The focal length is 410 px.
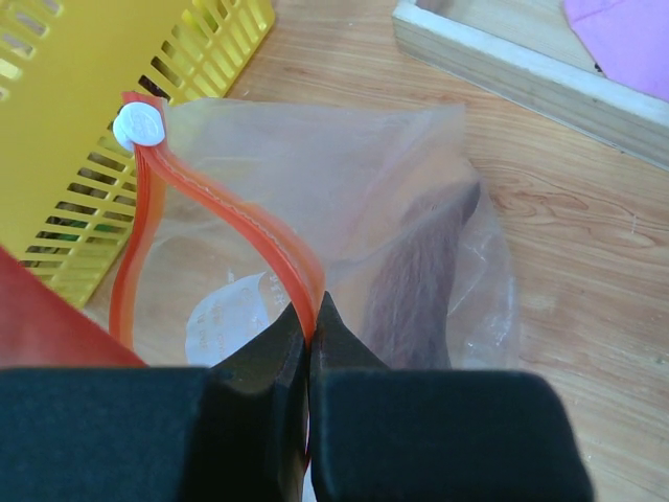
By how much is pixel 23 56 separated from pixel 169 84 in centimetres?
11.7

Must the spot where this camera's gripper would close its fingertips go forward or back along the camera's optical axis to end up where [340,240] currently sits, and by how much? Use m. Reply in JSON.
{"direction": "forward", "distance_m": 0.210}

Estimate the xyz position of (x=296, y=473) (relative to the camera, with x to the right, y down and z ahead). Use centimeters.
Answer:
(-0.7, 4.4, 7.8)

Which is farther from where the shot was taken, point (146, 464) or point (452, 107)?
point (452, 107)

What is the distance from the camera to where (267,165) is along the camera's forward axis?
1.202ft

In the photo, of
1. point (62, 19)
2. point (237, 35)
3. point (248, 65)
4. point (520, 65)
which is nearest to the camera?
point (62, 19)

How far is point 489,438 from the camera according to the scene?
30 mm

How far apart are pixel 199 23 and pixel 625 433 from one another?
0.46 m

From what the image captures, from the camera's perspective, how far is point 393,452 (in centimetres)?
2.9

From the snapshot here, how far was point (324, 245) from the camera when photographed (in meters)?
0.36

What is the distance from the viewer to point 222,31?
0.36 meters

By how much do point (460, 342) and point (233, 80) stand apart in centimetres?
33.5

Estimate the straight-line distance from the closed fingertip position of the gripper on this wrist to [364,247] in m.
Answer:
0.21

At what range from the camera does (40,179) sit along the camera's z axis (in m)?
0.30

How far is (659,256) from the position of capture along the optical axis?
0.30 metres

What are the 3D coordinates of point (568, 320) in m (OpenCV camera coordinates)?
(0.182, 0.056, 0.310)

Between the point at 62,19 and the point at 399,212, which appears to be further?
the point at 399,212

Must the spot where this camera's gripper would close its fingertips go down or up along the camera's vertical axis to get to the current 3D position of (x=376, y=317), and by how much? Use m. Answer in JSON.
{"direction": "down", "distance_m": 0.040}

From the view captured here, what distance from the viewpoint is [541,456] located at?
0.03 meters

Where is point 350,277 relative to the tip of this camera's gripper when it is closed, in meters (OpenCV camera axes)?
(0.023, 0.006, 0.209)

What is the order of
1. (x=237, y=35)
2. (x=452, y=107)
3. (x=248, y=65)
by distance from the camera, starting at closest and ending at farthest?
(x=452, y=107), (x=237, y=35), (x=248, y=65)

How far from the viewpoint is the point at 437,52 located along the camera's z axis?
0.35 meters

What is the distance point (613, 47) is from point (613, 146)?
8.1cm

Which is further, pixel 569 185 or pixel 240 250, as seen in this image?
pixel 240 250

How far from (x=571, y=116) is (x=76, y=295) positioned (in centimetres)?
48.5

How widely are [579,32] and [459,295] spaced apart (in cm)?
23.8

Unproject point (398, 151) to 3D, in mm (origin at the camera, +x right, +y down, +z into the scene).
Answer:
(60, -87, 365)
